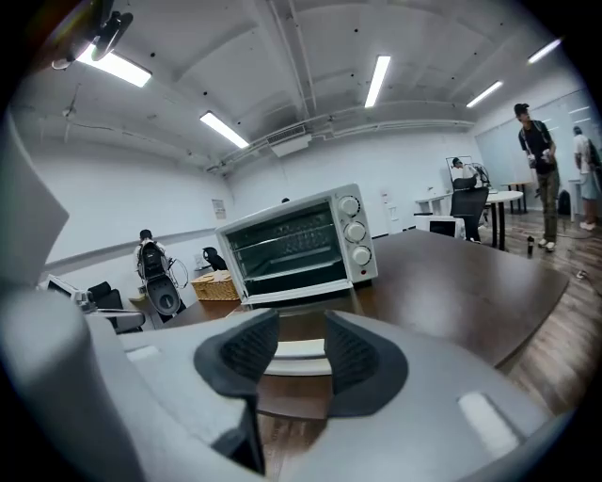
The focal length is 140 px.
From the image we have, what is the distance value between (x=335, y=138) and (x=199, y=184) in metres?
3.665

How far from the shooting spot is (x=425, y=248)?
45.1cm

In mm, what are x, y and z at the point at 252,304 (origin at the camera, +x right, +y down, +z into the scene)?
(-159, 203, 420)

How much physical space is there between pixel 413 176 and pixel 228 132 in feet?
14.296

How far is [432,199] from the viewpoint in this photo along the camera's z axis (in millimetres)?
2697

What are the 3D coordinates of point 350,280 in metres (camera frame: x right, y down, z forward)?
(0.127, 0.102, 0.356)

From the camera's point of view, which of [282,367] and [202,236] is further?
[202,236]

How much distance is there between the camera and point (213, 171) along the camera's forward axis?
10.891ft

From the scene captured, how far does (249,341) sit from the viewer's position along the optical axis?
0.216ft

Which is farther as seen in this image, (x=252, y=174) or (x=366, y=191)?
(x=252, y=174)

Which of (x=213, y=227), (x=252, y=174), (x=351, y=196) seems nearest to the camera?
(x=351, y=196)

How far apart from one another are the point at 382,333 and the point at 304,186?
390.2 cm

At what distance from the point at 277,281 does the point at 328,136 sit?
3.849m

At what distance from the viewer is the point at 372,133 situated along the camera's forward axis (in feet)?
9.946

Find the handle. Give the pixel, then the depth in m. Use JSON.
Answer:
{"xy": [298, 350], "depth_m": 0.165}

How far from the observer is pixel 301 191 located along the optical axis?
3701 mm

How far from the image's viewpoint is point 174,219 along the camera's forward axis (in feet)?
7.122

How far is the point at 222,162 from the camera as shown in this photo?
3119 millimetres
